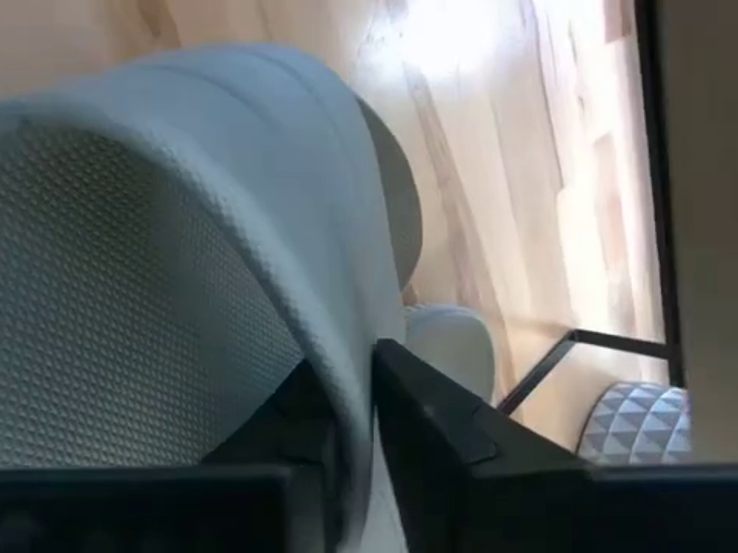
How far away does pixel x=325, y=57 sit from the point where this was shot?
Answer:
About 19.0 centimeters
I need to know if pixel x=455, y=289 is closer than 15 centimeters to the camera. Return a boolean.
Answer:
False
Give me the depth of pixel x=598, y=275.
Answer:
About 36.7 centimeters
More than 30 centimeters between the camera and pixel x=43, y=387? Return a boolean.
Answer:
False
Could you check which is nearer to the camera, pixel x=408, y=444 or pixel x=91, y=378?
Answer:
Pixel x=408, y=444
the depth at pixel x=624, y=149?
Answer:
About 37.3 centimeters
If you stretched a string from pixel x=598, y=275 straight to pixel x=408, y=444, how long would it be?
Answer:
About 32.8 centimeters
